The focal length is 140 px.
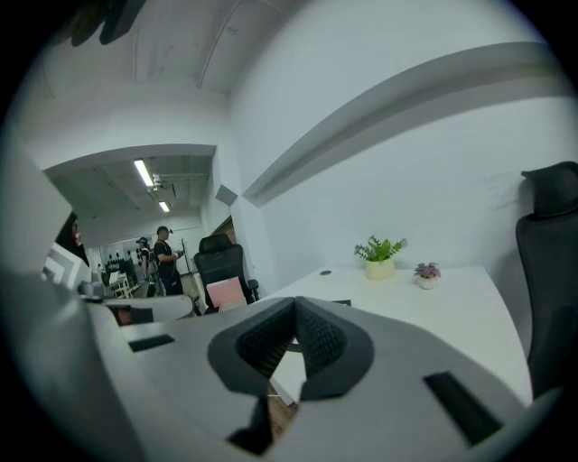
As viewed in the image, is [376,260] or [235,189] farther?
[235,189]

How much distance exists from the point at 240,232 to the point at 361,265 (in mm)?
1179

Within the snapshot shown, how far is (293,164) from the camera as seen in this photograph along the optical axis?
89.5cm

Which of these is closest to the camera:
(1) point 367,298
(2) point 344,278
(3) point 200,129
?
(1) point 367,298

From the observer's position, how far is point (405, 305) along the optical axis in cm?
29.0

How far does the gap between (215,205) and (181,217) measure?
3.629 m

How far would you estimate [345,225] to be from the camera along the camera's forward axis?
0.699 m

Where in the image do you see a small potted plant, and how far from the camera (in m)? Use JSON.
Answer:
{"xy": [379, 255], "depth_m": 0.499}

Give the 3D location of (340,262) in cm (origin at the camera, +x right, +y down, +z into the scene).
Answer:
(27.5, 18.8, 75.5)

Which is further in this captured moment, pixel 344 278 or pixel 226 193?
pixel 226 193

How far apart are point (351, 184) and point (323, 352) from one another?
2.281 feet

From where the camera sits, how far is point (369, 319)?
0.060 m

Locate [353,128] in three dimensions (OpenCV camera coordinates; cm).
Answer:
(29.6, -50.1, 54.9)

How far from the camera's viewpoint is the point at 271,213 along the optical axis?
121.3 cm

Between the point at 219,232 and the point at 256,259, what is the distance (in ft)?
7.117

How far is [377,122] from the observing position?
45.7cm

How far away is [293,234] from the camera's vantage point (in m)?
1.028

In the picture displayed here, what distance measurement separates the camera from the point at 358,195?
2.023 feet
